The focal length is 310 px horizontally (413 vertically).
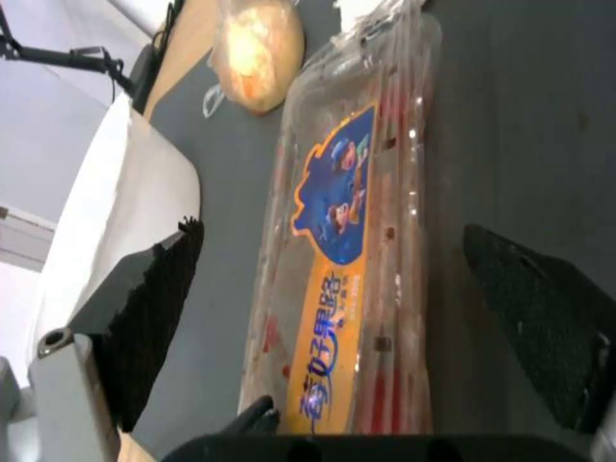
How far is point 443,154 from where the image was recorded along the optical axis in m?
0.155

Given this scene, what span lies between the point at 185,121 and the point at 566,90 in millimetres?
419

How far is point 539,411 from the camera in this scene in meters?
0.108

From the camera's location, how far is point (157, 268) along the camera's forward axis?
9.0cm

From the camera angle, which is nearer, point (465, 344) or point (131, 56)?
point (465, 344)

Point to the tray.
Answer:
(333, 256)

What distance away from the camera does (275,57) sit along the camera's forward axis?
9.83 inches

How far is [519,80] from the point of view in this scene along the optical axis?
139mm

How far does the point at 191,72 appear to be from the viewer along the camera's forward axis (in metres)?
0.481

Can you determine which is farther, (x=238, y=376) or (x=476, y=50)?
(x=238, y=376)

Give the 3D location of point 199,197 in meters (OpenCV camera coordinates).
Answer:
(-0.117, -0.029, 0.331)

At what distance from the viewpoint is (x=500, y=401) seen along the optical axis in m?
0.116

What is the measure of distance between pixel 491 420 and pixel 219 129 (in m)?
0.315

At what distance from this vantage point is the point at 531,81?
136 millimetres

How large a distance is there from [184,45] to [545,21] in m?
0.568

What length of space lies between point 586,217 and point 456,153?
54 mm

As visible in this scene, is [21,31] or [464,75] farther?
[21,31]

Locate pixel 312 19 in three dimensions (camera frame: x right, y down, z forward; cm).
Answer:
(0.2, -13.5, 26.1)
